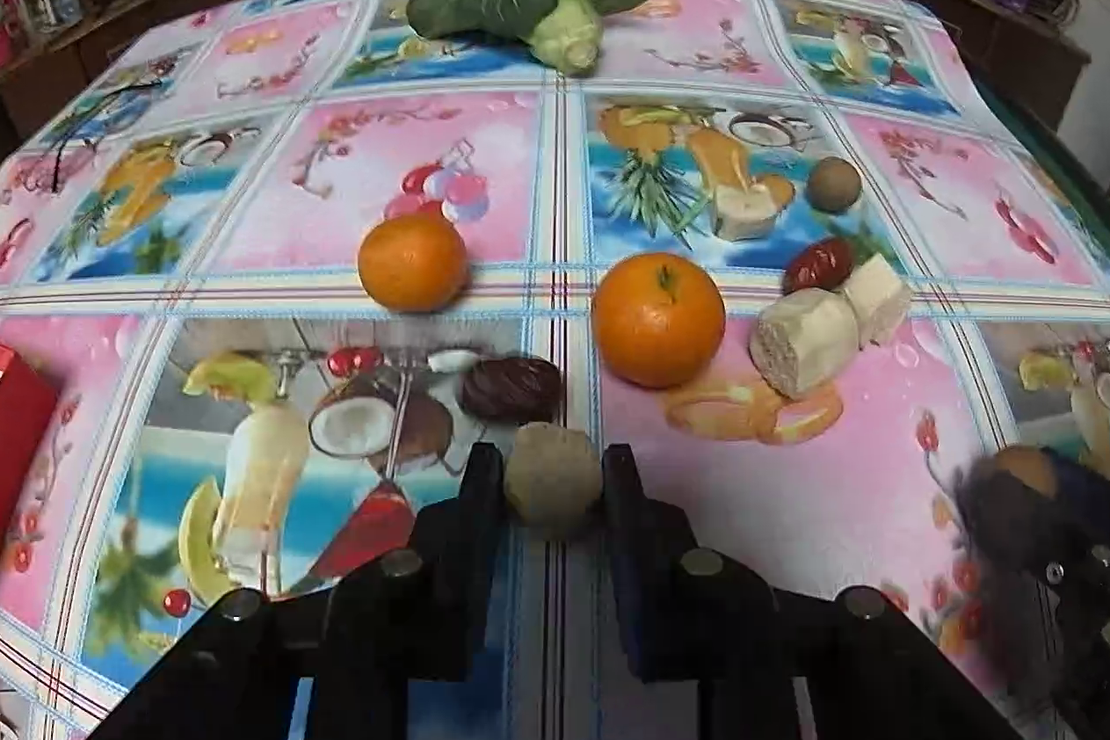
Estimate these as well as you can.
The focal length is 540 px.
**Question:** Tell me the width of the orange at (656, 310) in the real world. Tell me briefly.
**Answer:** About 34 mm, judging by the image.

**Question:** What's the 3D distance the pale rough round fruit at (555, 465) to the orange at (656, 310)? Tell me briefly.
**Answer:** Approximately 44 mm.

**Question:** What distance separates the pale rough round fruit at (555, 465) from the camera? Answer in a sentence.
**Answer:** It's roughly 112 mm from the lens.

**Question:** Tell me how far into the scene the orange at (656, 310) sits, measured from the camera. Answer in a sentence.
**Answer:** The camera is 128 mm from the orange at (656, 310).

